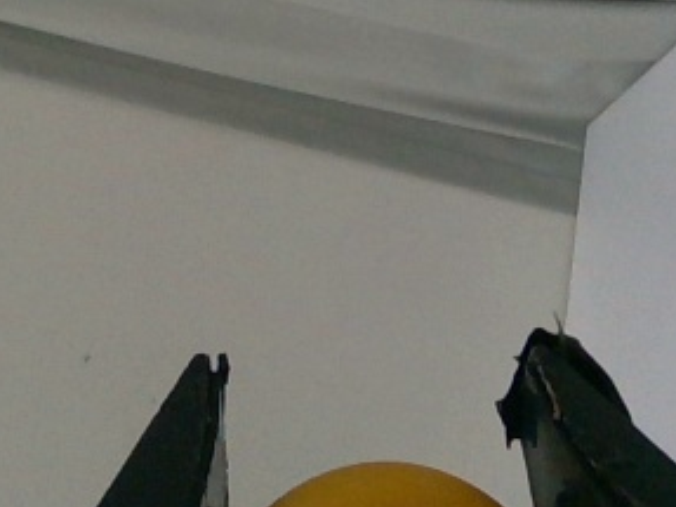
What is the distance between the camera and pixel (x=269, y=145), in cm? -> Approximately 90.9 cm.
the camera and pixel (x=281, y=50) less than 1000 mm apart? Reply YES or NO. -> YES.
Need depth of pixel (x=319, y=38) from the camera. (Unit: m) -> Approximately 0.814 m.
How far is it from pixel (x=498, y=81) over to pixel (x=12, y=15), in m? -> Approximately 0.454 m.
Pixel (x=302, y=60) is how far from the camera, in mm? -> Approximately 859 mm.
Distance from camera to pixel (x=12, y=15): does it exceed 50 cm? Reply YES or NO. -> YES.
